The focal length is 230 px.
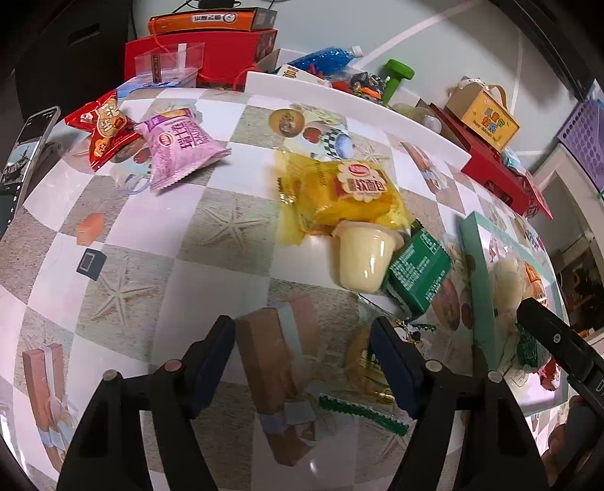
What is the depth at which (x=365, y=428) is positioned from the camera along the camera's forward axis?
0.359ft

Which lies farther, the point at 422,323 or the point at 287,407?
the point at 422,323

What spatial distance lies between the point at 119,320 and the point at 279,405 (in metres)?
0.104

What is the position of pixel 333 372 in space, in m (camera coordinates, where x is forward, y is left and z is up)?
(0.123, -0.019, -0.066)

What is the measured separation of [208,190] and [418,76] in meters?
0.640

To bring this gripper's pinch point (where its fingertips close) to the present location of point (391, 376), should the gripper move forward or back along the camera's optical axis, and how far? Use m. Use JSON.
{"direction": "back", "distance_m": 0.048}

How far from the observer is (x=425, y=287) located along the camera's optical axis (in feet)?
0.468

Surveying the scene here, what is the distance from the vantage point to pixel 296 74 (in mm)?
329

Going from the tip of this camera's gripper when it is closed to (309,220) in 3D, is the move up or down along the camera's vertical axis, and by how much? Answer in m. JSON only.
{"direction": "up", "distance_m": 0.060}

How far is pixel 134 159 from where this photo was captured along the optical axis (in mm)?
160

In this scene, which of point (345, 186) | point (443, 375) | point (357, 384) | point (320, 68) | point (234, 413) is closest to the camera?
point (443, 375)

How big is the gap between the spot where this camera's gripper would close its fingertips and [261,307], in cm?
2.4

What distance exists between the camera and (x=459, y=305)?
0.575ft

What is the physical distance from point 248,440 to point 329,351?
7.0cm

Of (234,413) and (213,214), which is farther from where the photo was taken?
(213,214)

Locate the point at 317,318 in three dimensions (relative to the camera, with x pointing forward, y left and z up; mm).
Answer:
(138, -10, -36)

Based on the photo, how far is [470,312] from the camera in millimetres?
176

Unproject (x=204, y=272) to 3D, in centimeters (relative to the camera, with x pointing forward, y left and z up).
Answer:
(13.3, 5.9, -0.8)

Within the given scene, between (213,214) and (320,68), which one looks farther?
(320,68)

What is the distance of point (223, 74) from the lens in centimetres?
31.4

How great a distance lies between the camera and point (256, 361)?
0.116 meters

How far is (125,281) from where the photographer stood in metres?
0.114

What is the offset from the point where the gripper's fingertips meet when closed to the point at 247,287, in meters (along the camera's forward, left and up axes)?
(0.006, 0.032, 0.019)

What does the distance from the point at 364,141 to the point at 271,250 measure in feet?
0.625

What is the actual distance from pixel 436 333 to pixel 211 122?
0.949 feet

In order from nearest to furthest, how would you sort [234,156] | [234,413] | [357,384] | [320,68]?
1. [234,413]
2. [357,384]
3. [234,156]
4. [320,68]

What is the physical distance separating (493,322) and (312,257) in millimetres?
164
